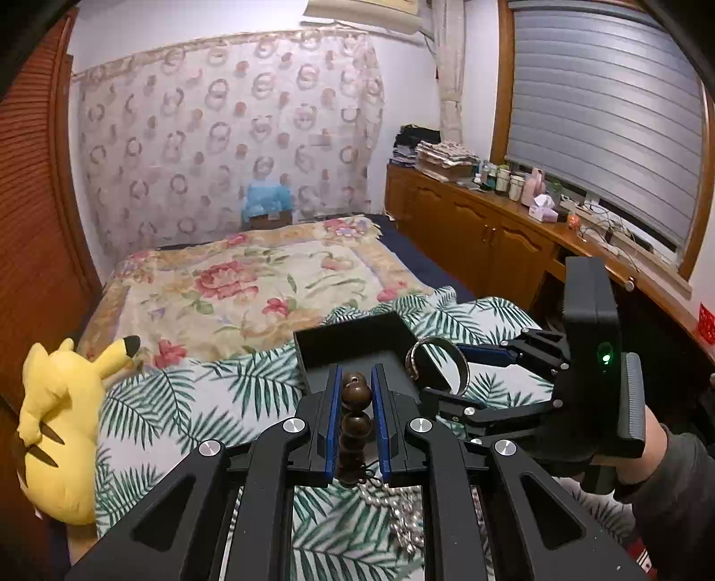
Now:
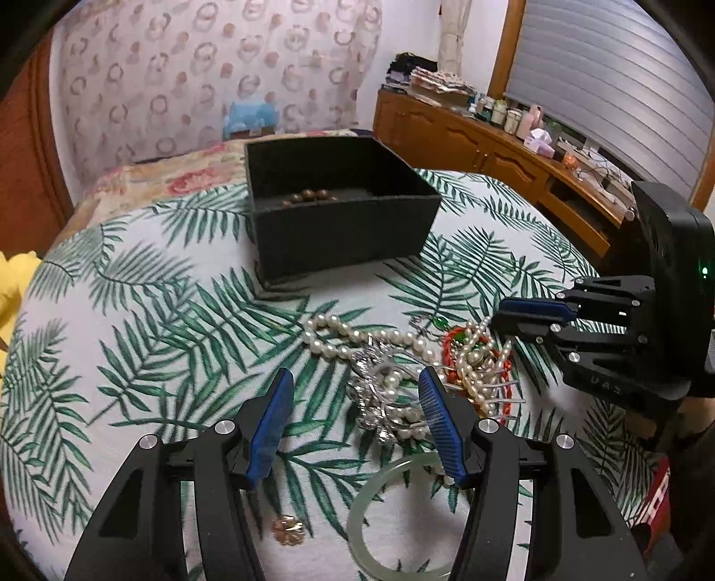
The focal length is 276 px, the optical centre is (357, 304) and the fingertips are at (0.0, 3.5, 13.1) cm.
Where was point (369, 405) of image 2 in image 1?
[402, 533]
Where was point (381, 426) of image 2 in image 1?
[409, 543]
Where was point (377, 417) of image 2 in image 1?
[406, 539]
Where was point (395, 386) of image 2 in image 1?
[416, 520]
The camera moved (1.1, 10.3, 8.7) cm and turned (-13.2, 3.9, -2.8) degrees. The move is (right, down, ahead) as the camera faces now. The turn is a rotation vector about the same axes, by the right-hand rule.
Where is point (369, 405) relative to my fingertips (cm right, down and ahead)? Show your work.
Same point in image 1: (402, 533)
Lens distortion: too large to triangulate
Depth by eye ≈ 12.1 cm
Right of the camera ≈ 0.6 cm
Down from the camera ≈ 4.7 cm
Offset = (right, down, depth) − fingertips = (0.6, 4.7, 12.1) − (0.0, 3.5, 13.1) = (0.6, 1.2, -1.0) cm
If I closed now, would that point be between the fingertips? yes
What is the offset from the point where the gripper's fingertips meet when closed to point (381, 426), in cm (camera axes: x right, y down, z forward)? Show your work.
Same point in image 1: (409, 543)
Lens distortion: too large to triangulate
Depth by eye ≈ 11.5 cm
Right of the camera ≈ 1.1 cm
Down from the camera ≈ 5.5 cm
Offset = (right, down, depth) − fingertips = (1.1, 5.5, 11.5) − (0.0, 3.5, 13.1) = (1.1, 2.0, -1.6) cm
If I closed now, would that point be between the fingertips? maybe
